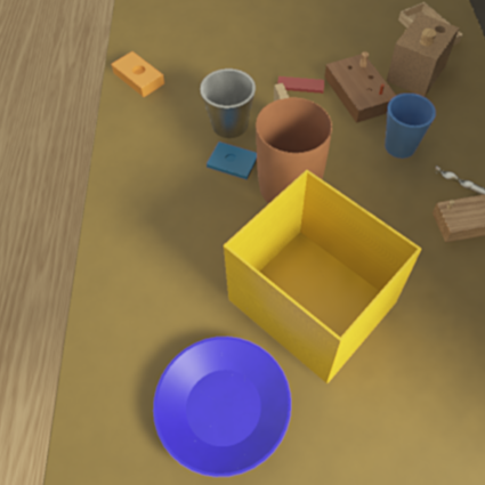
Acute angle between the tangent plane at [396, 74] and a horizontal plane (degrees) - 90 deg
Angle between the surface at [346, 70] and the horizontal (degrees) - 3 deg
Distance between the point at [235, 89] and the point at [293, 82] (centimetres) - 11.6 cm
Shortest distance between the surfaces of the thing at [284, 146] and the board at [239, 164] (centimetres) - 1.7 cm
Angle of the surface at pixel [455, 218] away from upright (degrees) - 90 deg
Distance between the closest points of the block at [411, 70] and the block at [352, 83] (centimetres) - 2.1 cm
